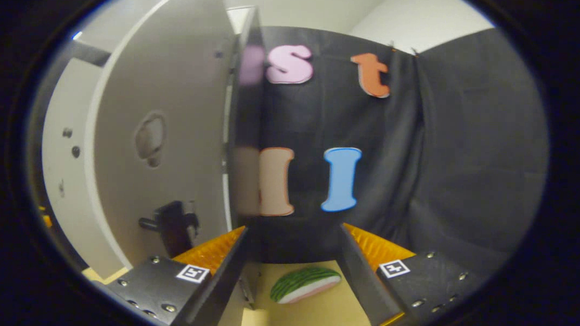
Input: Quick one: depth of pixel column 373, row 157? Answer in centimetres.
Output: Roughly 68.9 cm.
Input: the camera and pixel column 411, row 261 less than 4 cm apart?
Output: No.
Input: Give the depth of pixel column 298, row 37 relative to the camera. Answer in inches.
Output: Roughly 24.0 in.
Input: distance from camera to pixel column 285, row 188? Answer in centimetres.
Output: Roughly 67.3 cm.
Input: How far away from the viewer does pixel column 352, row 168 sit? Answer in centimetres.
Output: Roughly 68.7 cm.
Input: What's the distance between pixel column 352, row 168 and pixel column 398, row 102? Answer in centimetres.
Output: Roughly 43.2 cm.
